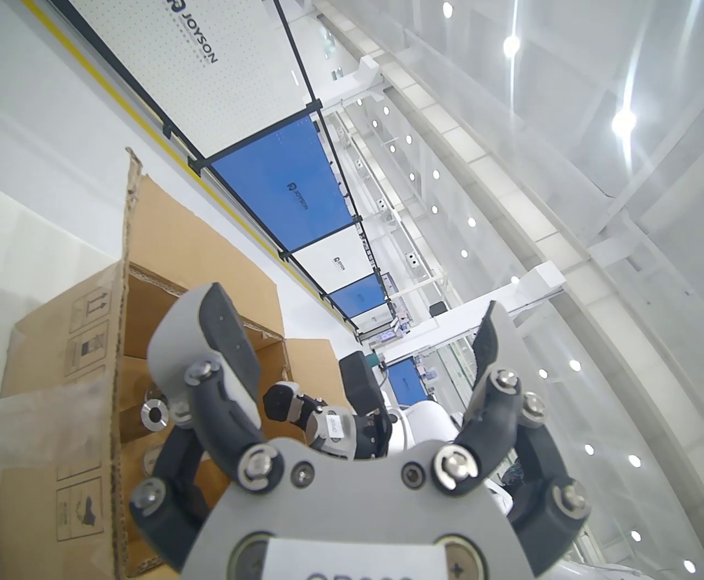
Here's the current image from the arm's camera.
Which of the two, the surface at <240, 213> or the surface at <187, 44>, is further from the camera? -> It's the surface at <240, 213>.
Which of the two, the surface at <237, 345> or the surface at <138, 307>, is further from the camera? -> It's the surface at <138, 307>.
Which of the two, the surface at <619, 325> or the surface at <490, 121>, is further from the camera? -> It's the surface at <490, 121>.
